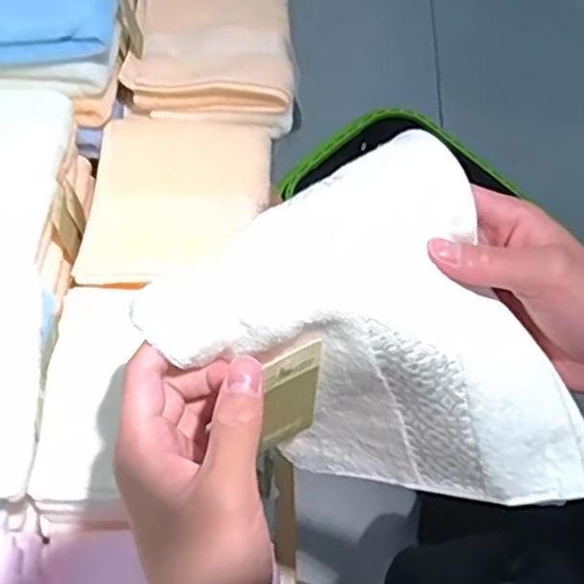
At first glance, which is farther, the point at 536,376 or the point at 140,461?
the point at 536,376

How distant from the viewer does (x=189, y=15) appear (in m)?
0.779

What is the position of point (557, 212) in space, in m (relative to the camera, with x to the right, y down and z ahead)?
(0.698, -0.210, 1.894)

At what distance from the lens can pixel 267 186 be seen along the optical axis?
684mm

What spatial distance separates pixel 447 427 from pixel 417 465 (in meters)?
0.046

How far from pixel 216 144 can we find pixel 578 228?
1414 millimetres

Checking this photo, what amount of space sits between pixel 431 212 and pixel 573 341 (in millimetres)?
96

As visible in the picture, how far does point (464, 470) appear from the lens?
0.384 metres

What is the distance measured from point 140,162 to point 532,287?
439 millimetres

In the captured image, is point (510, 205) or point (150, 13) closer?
point (510, 205)

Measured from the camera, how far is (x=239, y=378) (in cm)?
30.9

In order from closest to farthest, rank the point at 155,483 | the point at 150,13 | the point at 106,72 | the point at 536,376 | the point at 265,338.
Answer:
the point at 155,483, the point at 265,338, the point at 536,376, the point at 106,72, the point at 150,13

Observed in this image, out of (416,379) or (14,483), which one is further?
(14,483)

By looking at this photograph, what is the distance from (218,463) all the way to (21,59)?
489 mm

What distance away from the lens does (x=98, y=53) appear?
63.0cm

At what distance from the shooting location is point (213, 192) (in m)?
0.672

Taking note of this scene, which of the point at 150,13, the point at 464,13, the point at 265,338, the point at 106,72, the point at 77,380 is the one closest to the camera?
the point at 265,338

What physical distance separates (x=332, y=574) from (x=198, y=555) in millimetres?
1346

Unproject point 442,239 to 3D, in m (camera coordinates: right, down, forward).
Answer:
(0.075, -0.027, 0.358)

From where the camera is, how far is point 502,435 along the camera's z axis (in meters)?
0.363

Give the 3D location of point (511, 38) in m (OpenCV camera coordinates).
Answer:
(0.675, -0.779, 2.177)

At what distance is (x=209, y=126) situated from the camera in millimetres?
705

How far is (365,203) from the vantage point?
359 millimetres
